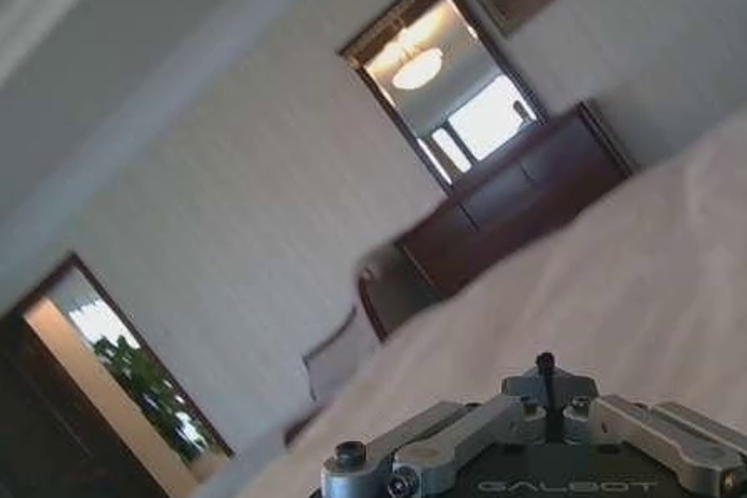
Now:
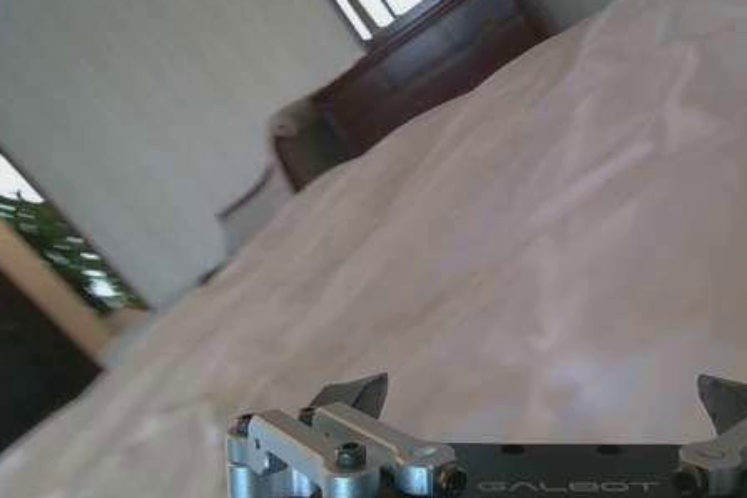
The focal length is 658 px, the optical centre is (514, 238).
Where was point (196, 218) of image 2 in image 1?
[281, 360]
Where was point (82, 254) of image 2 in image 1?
[174, 398]
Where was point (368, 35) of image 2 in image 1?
[449, 178]
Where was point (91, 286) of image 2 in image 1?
[179, 430]
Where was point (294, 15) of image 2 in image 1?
[380, 163]
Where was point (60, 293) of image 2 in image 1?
[152, 437]
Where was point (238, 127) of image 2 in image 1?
[324, 270]
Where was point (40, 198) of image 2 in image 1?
[139, 343]
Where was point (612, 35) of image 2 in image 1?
[729, 172]
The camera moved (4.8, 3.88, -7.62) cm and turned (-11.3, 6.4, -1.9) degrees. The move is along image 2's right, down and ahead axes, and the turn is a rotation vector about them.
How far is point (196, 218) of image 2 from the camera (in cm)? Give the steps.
Same point in image 1: (281, 360)
Lens distortion: small
Without the rotation = (281, 360) rotated by (11.3, -6.4, 1.9) degrees = (197, 222)
Parallax in y = 222 - 218 = 4 px, too small to triangulate
Estimated depth ≈ 399.7 cm
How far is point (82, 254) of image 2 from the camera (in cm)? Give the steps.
Same point in image 1: (174, 398)
Lens distortion: small
Without the rotation = (174, 398) rotated by (11.3, -6.4, 1.9) degrees = (82, 258)
Parallax in y = 258 - 254 = 4 px, too small to triangulate
Estimated depth ≈ 461.0 cm
